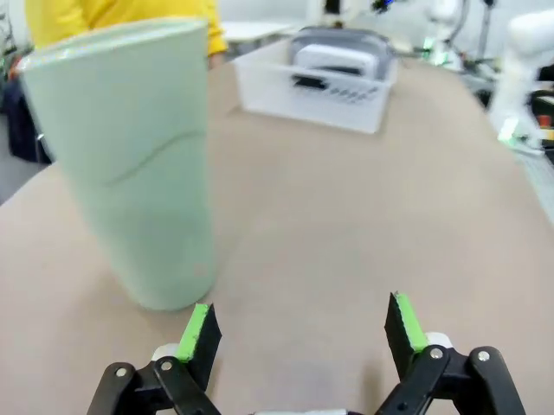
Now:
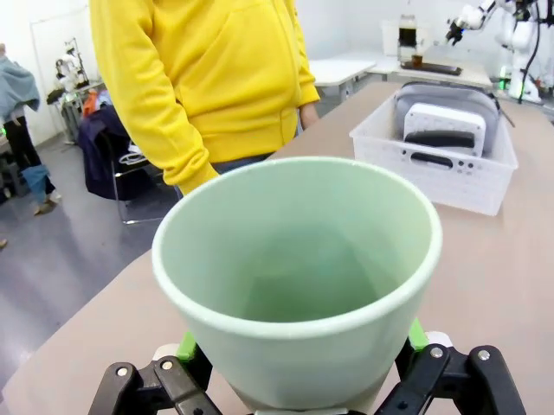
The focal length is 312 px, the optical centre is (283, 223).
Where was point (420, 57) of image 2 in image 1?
[342, 23]
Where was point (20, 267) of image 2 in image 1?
out of view
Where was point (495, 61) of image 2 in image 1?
[421, 34]
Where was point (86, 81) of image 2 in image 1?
[14, 48]
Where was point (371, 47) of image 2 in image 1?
[298, 15]
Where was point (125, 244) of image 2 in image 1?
hidden
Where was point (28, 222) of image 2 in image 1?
out of view
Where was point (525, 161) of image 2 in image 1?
[420, 100]
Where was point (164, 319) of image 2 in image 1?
[57, 213]
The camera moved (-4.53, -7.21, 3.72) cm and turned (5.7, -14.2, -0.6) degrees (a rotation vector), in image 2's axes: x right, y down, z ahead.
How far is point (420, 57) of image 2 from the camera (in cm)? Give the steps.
In image 1: (342, 23)
Lens distortion: too large to triangulate
Estimated depth ~ 167.2 cm
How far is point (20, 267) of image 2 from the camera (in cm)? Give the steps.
In image 1: out of view, so can't triangulate
Estimated depth ~ 169.8 cm
